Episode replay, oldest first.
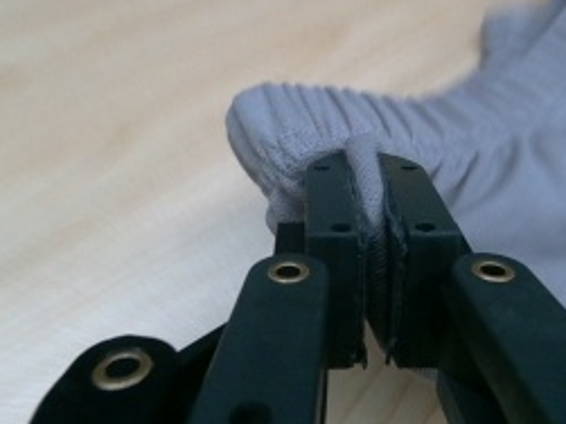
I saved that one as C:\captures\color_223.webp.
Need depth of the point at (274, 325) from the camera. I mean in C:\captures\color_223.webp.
The depth is 7 centimetres.

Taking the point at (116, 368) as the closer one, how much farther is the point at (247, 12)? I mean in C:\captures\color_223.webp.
21 centimetres behind.

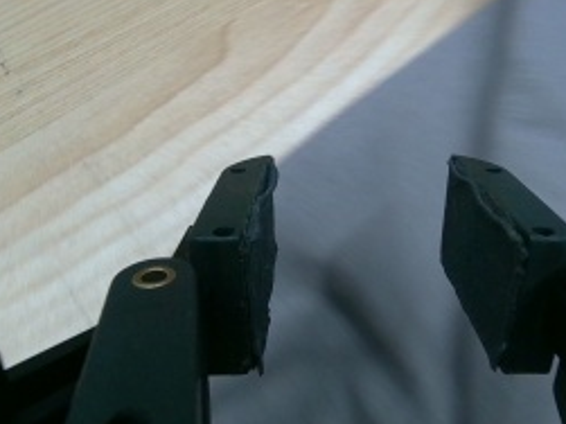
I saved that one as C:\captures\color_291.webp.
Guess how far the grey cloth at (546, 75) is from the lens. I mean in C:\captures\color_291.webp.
Looks like 16 centimetres.

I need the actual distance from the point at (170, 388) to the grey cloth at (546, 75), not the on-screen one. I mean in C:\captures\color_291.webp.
About 16 centimetres.

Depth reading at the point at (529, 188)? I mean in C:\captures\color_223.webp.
19 centimetres from the camera.

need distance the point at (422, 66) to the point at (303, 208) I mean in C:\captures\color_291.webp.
My estimate is 7 centimetres.

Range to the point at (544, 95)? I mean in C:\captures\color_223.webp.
I'd estimate 22 centimetres.

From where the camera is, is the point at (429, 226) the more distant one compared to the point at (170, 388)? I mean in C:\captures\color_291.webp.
yep

